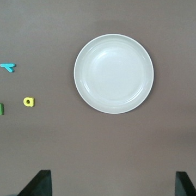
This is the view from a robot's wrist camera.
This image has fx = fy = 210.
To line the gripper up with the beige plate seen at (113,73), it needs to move 25 mm left.
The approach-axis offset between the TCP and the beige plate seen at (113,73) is 392 mm.
